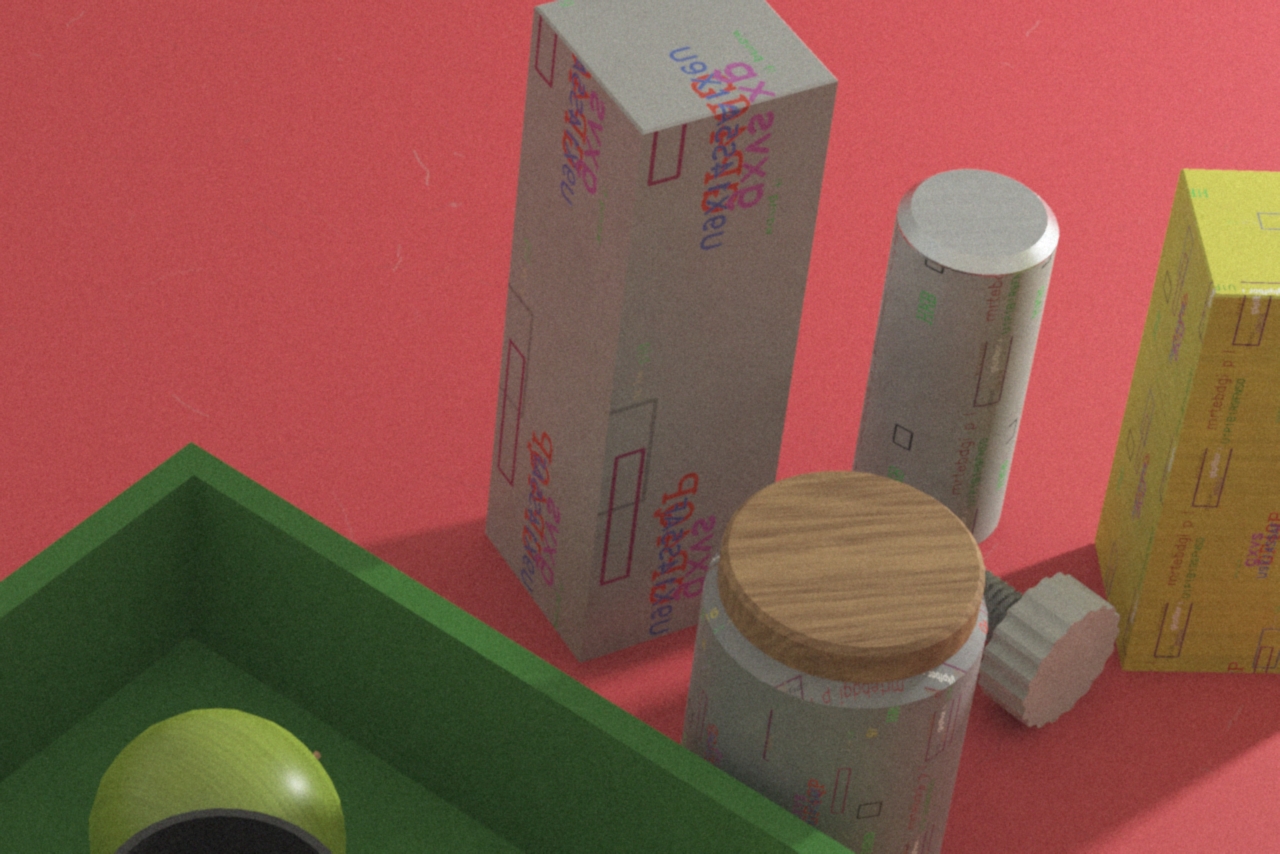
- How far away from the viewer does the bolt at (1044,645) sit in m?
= 1.31
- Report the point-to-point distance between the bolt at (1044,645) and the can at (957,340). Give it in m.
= 0.10
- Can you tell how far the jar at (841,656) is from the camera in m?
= 1.18
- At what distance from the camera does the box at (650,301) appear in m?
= 1.24
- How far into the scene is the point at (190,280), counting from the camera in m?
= 1.47
